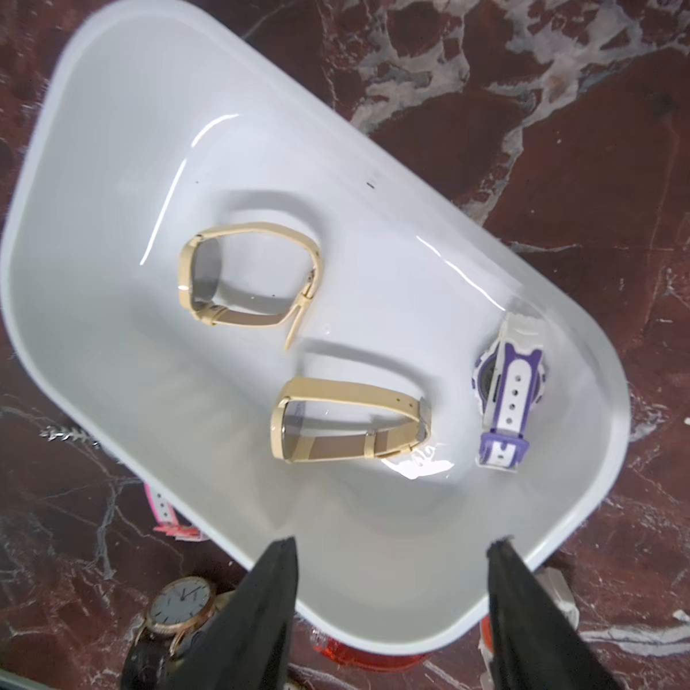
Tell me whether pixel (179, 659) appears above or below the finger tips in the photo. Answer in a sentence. Pixel (179, 659) appears below the finger tips in the photo.
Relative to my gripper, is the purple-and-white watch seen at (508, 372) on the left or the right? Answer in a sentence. To bring the tool in line with the purple-and-white watch seen at (508, 372), nudge it right.
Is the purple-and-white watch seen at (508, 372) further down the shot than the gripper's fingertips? No.
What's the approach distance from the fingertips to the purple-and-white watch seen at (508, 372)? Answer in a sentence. Along the gripper's pointing direction, the purple-and-white watch seen at (508, 372) lies ahead of the fingertips by 2.9 in.
